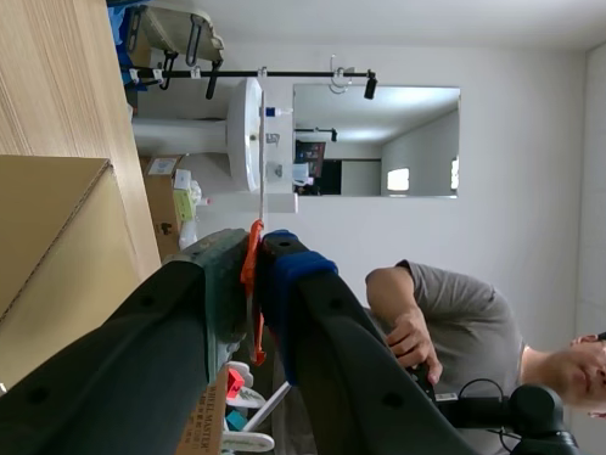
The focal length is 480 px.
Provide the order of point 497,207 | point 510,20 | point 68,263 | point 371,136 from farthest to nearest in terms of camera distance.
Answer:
1. point 371,136
2. point 497,207
3. point 510,20
4. point 68,263

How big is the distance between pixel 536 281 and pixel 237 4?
6.558ft

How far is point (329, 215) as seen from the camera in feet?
8.211

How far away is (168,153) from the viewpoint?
7.502ft

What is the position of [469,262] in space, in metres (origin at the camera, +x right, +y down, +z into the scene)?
(0.872, 0.183, 2.500)

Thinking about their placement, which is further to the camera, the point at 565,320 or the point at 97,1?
the point at 565,320

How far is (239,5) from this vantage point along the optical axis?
198.4 centimetres

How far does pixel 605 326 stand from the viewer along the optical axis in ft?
7.476

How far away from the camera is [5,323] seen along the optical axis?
121mm

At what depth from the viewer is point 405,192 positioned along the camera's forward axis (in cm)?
280.8

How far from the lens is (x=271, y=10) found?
2022mm

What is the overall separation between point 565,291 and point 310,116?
166.6cm

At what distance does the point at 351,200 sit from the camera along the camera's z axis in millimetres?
2497

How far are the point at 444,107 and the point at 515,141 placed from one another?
40.4cm

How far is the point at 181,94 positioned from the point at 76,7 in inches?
81.64

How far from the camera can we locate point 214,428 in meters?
0.662

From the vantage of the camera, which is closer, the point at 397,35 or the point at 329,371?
the point at 329,371

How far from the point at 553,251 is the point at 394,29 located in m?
1.394

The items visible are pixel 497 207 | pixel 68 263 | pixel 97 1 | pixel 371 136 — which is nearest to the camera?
pixel 68 263

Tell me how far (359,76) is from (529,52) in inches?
45.14

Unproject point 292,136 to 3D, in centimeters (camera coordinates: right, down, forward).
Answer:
(-5.4, -47.0, 247.5)

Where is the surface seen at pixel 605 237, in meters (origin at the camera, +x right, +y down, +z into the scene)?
(1.457, 0.050, 2.276)

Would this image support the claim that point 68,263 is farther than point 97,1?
No
